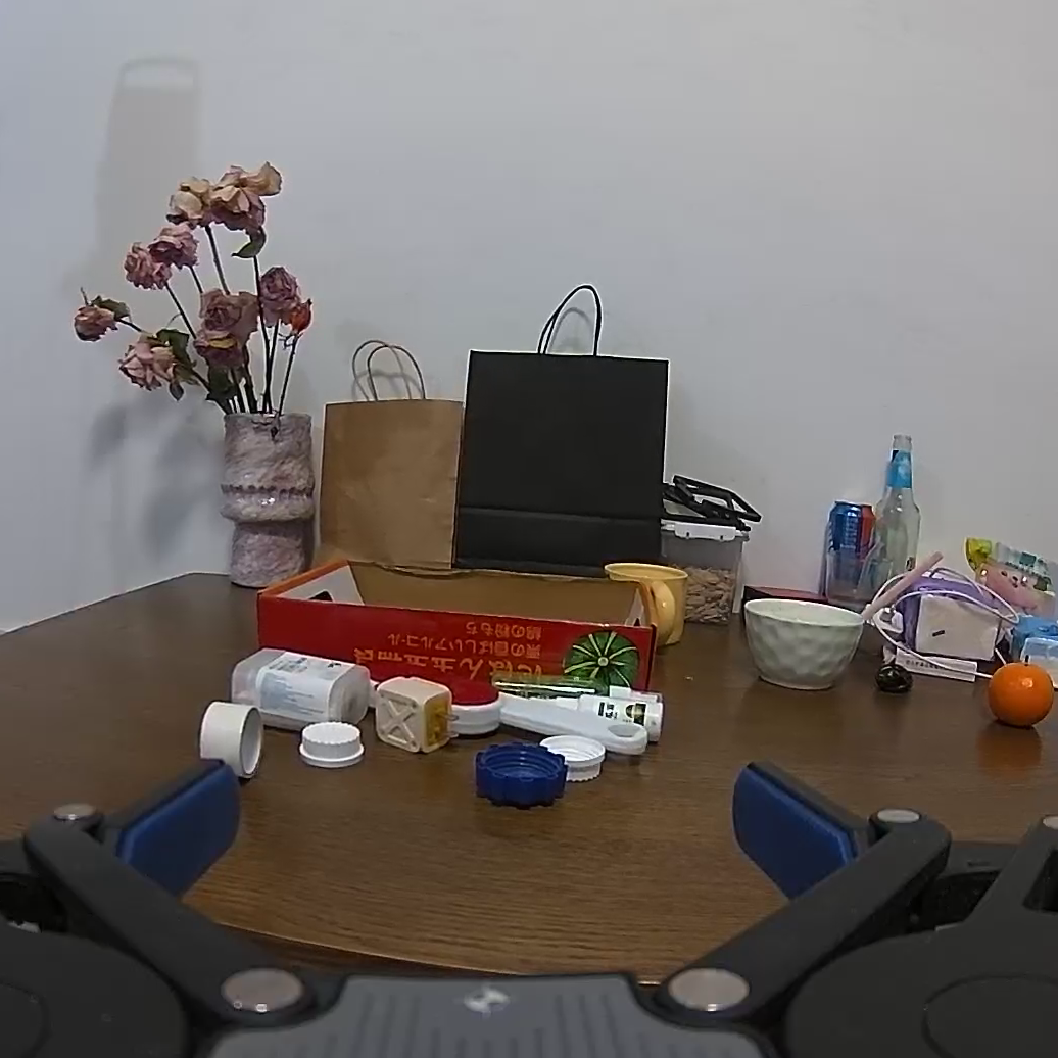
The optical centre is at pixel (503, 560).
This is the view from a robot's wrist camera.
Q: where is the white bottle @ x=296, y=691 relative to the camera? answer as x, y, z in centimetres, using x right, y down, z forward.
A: [-13.1, 7.2, 50.2]
